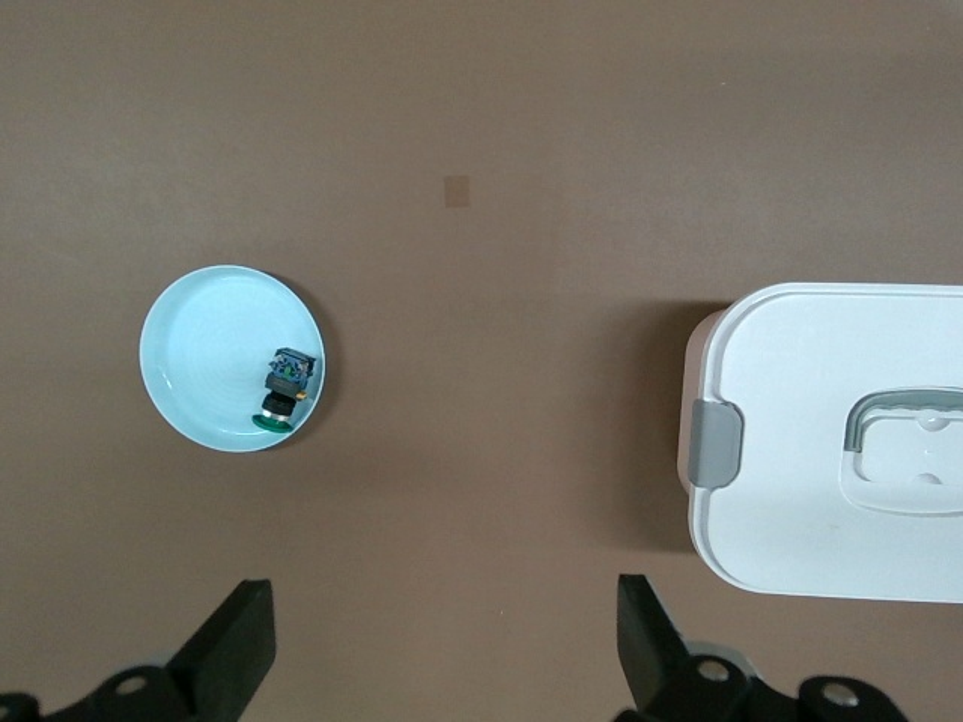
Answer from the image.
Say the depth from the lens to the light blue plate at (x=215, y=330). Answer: 58.2 centimetres
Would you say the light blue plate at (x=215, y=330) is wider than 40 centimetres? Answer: no
